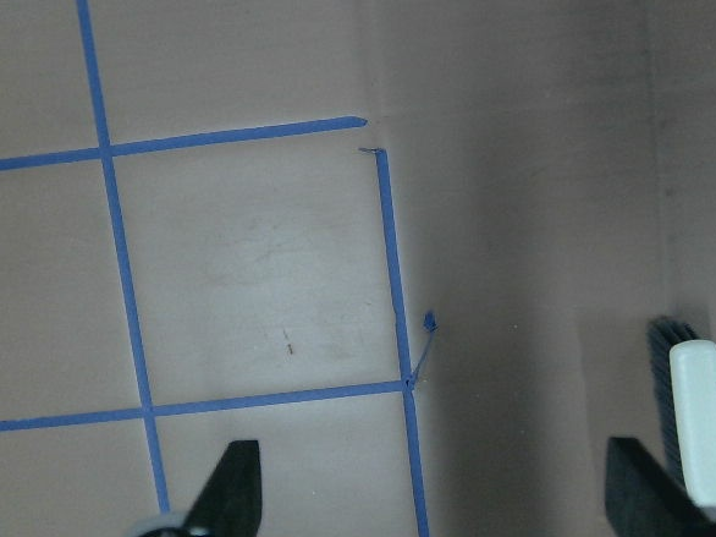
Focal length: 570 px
Work out how far the brush handle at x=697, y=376 is from the camera's viewpoint.
45.3 cm.
how much to nudge the hand left or right for the brush handle
22.8 cm right.
